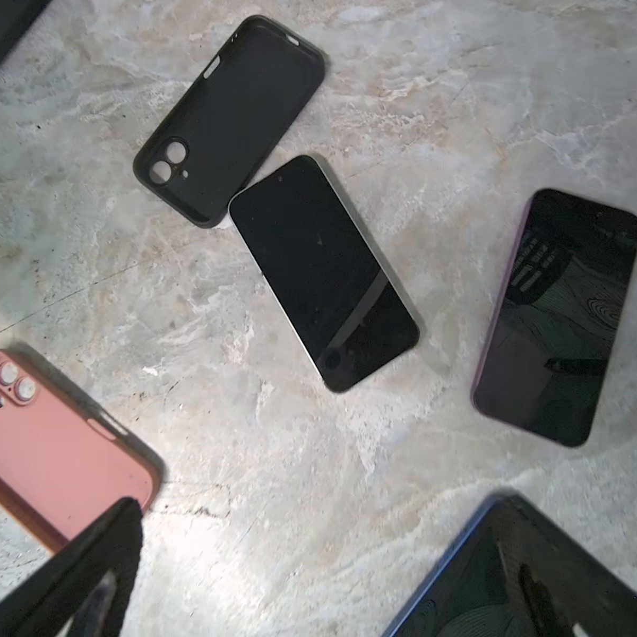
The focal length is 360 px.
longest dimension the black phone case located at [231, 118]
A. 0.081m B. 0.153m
B
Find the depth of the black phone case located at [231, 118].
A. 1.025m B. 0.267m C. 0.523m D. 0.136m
B
